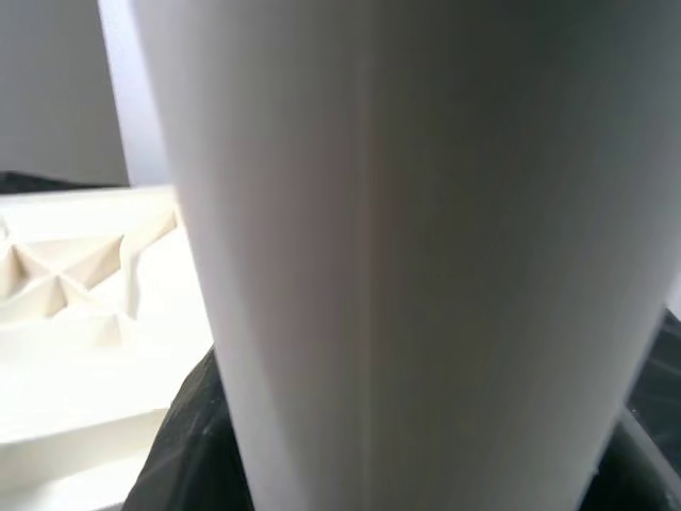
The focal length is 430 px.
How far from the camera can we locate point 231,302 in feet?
0.186

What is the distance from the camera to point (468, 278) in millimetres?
46

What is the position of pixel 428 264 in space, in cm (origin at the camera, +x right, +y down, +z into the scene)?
(0.9, 0.2, 4.5)

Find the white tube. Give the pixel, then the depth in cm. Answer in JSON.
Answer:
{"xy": [415, 257], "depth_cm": 4.5}

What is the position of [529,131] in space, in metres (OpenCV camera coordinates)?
(0.018, -0.011, 0.041)

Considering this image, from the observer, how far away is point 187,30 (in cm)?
4.5

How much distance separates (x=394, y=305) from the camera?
4.7cm

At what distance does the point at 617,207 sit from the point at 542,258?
1.0cm

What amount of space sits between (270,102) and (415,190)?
0.017 metres

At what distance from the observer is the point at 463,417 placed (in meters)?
0.054

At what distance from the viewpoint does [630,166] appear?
0.046m

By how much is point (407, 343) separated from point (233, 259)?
0.023 meters

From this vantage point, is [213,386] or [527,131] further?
[213,386]

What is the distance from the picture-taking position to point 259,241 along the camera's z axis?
1.96 inches

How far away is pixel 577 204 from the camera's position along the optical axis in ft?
0.149

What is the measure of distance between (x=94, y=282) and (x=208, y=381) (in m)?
0.363
